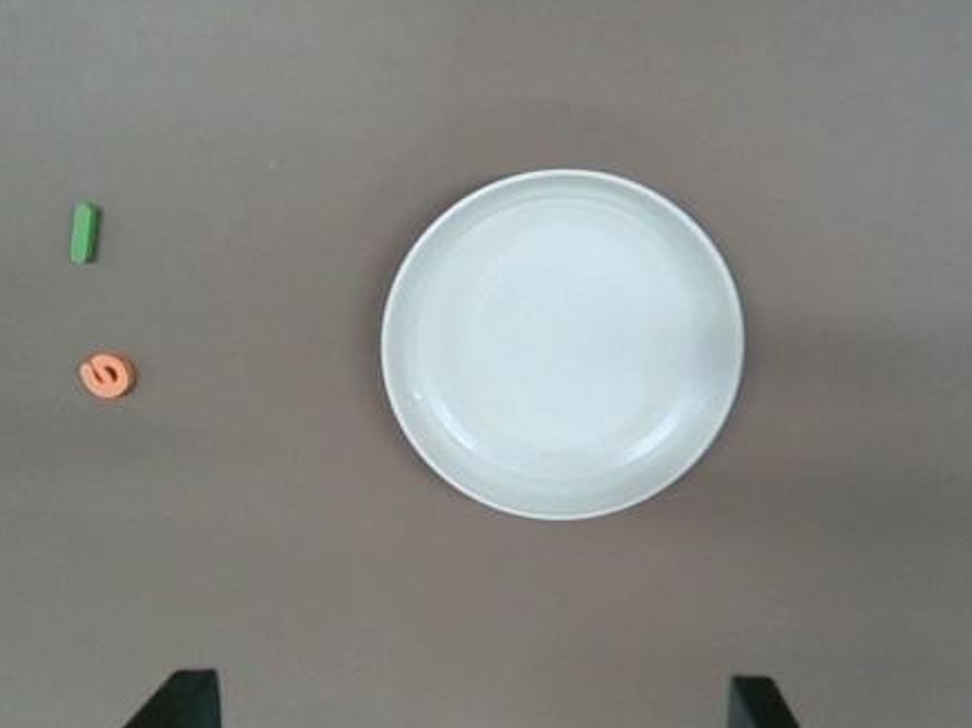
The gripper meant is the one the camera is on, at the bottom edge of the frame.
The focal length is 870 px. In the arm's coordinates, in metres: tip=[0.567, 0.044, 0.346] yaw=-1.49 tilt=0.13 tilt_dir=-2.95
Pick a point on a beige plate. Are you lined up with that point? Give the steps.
Beige plate: pixel (561, 345)
Going straight down, the gripper lands at: (505, 343)
Error right in the picture ≈ 0.032 m
Error up in the picture ≈ -0.002 m
Picture right, in the arm's axes = (cos(yaw), sin(yaw)) = (cos(-1.49), sin(-1.49)) = (0.081, -0.997)
Picture up, in the arm's axes = (-sin(yaw), cos(yaw)) = (0.997, 0.081)
Move = error right * picture right + error up * picture up = 0.032 * (0.081, -0.997) + (-0.002) * (0.997, 0.081) = (0.001, -0.032) m
New position = tip + move = (0.567, 0.044) + (0.001, -0.032) = (0.568, 0.012) m
Length of the move = sqrt(0.001^2 + (-0.032)^2) = 0.032 m
Lined up (within 0.02 m)? 0.032 >= 0.02, so no
